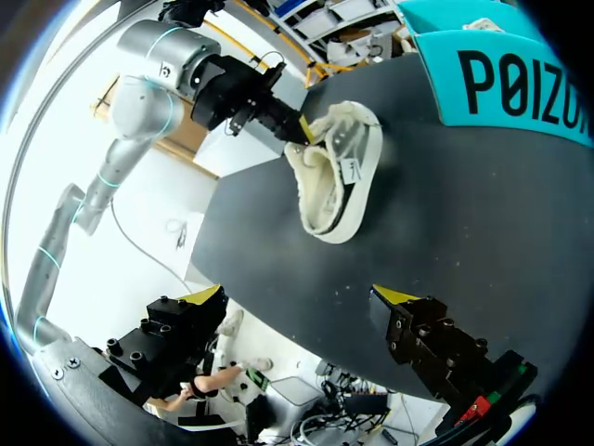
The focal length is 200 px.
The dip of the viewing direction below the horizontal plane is 42 degrees.
